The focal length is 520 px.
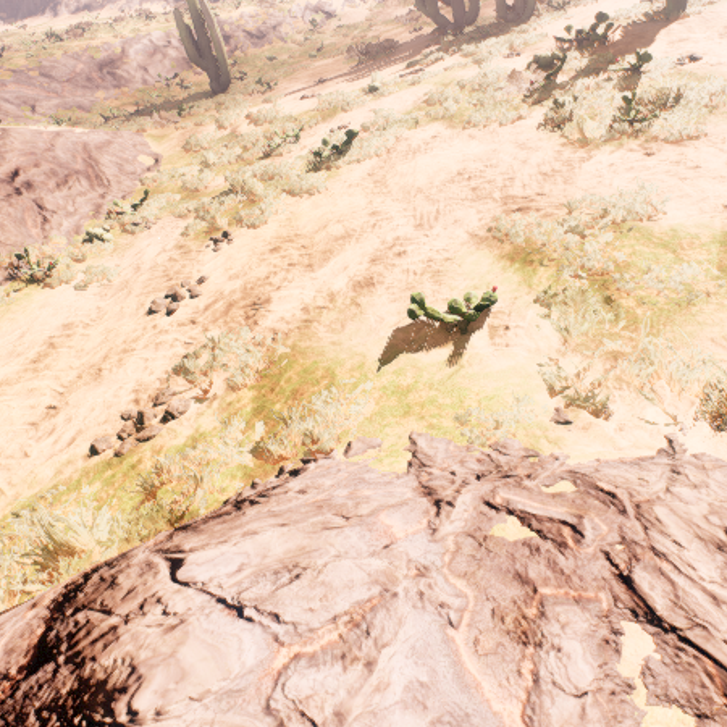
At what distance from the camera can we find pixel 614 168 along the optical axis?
5.77 metres

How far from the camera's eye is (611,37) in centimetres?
1031

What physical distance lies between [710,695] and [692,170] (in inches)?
224

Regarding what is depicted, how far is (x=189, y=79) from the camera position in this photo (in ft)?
74.6

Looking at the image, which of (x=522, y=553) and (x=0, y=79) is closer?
(x=522, y=553)

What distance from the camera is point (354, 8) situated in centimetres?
2706

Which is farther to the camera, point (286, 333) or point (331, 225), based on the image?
point (331, 225)

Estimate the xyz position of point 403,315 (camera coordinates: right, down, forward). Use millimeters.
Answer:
(364, -456, 4677)

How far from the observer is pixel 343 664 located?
1085mm

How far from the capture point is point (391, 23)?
23781mm

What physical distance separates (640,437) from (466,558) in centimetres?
182

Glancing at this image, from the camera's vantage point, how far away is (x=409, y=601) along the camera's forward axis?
1.28 m

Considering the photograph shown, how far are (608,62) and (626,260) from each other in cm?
701

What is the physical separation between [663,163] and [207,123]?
12054 millimetres

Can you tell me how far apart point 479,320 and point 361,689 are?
354cm

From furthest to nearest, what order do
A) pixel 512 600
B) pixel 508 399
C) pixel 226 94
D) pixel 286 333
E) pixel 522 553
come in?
1. pixel 226 94
2. pixel 286 333
3. pixel 508 399
4. pixel 522 553
5. pixel 512 600

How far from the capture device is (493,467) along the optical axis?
2.64m

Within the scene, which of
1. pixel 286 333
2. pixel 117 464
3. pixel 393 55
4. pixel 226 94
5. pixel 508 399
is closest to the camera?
pixel 508 399

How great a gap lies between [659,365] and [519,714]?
277 cm

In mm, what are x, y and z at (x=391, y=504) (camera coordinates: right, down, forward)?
(94, 451, 1748)

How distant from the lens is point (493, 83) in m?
9.79

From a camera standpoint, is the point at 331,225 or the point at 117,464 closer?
the point at 117,464

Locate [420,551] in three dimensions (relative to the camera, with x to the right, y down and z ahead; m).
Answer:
(0.16, 0.50, 1.46)
